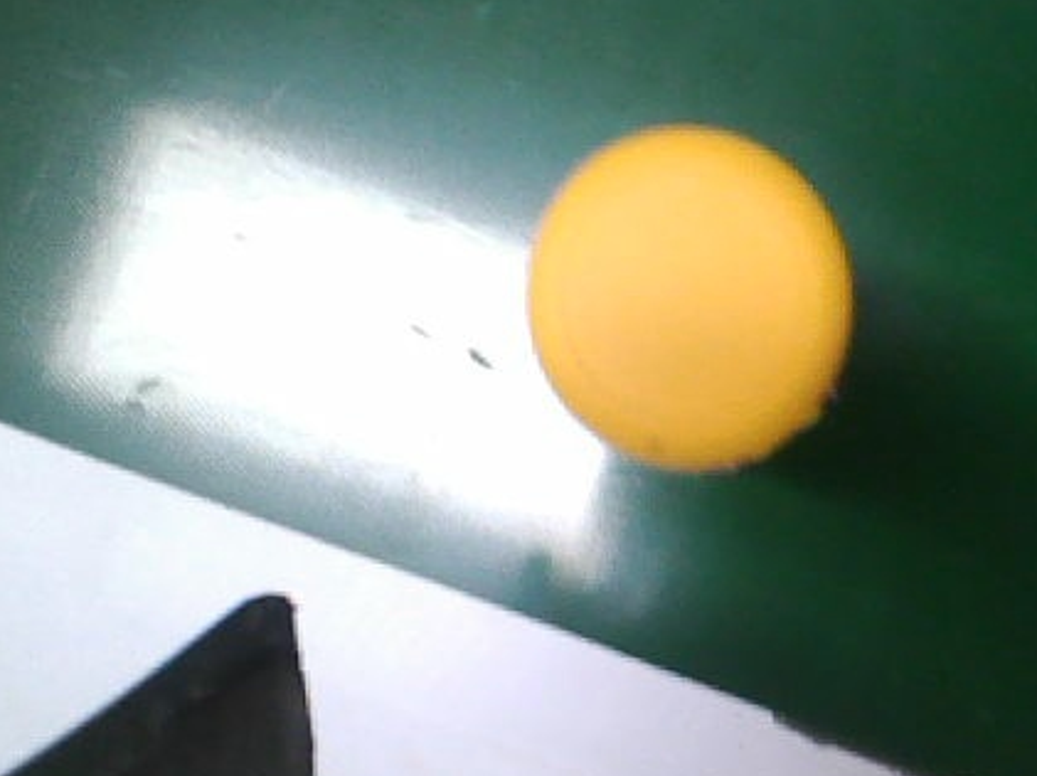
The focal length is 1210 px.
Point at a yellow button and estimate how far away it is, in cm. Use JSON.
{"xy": [688, 294], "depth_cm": 12.1}
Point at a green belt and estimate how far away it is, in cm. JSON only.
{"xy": [210, 6], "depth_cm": 21.8}
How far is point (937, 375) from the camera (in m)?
0.210
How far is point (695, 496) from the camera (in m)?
0.211
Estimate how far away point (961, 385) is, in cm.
20.9
